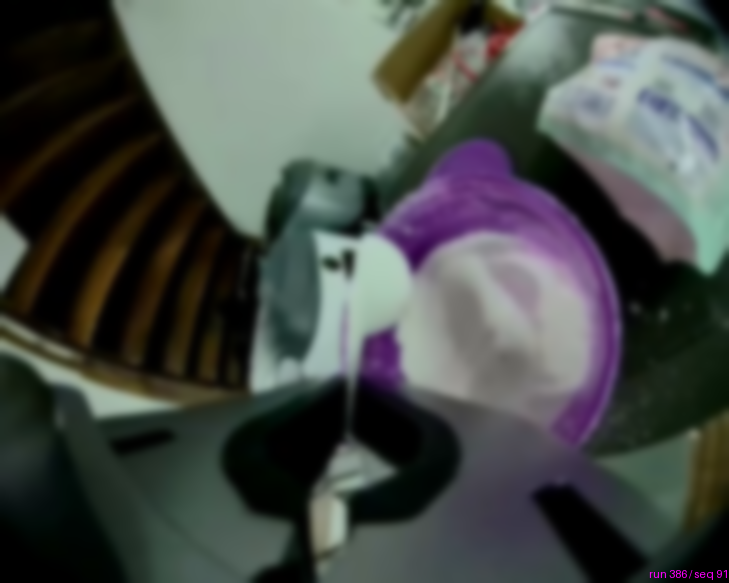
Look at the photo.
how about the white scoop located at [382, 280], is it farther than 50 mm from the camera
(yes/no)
yes
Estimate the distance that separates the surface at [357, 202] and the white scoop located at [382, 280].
around 929 mm
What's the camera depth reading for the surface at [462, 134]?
around 263 mm
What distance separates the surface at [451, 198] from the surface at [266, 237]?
around 968 mm
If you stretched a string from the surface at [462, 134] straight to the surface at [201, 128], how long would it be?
around 1386 mm
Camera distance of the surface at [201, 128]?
around 706 mm
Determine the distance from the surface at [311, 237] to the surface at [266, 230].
around 487 mm
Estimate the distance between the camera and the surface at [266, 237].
around 882 mm
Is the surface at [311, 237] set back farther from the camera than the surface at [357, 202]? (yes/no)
no
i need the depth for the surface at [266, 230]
around 879 mm
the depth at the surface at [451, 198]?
around 106 mm
